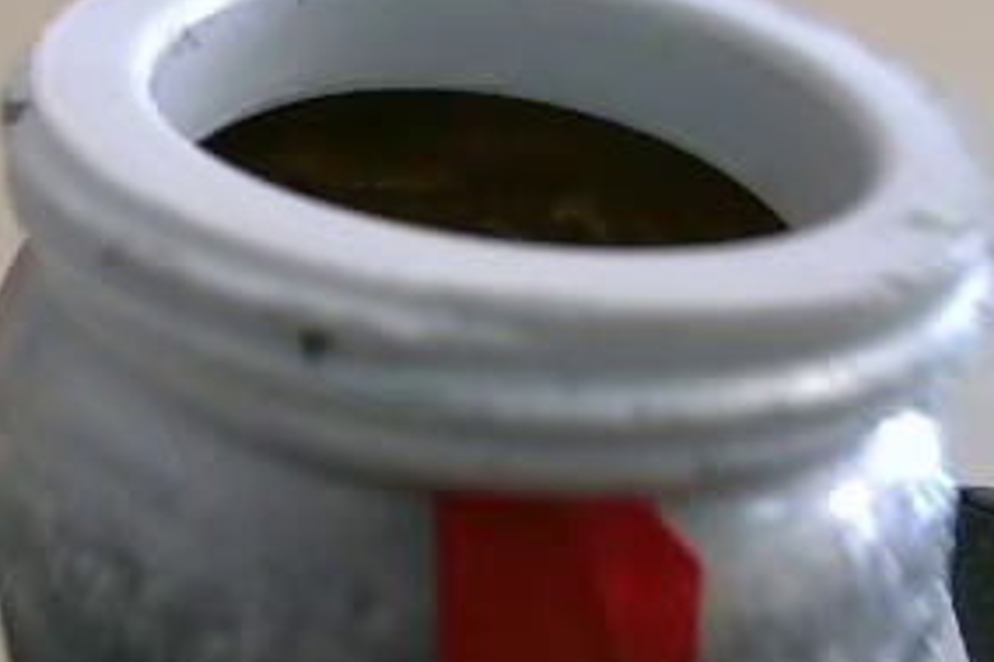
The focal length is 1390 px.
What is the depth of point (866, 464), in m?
0.064
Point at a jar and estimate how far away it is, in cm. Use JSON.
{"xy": [418, 590], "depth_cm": 5.8}
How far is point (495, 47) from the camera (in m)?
0.076
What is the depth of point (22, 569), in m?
0.069
